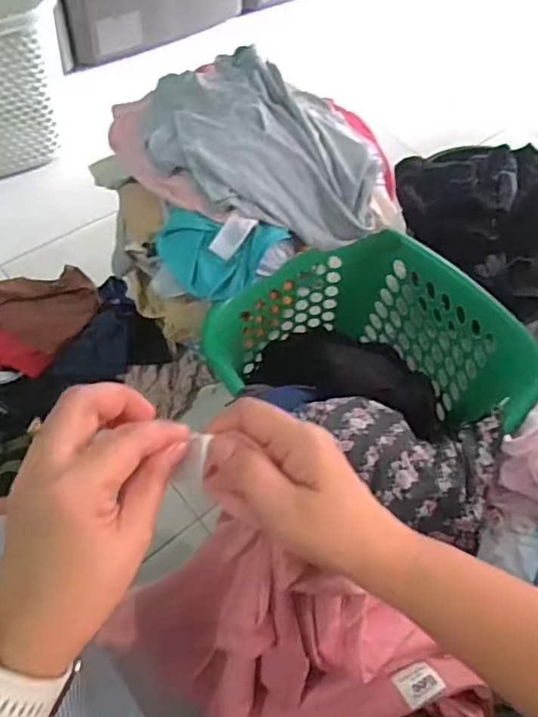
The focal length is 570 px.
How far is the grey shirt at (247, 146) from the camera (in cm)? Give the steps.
Endpoints: (158, 82), (379, 227)
Real size ≈ 36.7 cm
Apparent size = sqrt((379 - 158)^2 + (227 - 82)^2) = 264 px
Depth = focal length * real size / apparent size = 570 * 36.7 / 264 = 79.2 cm
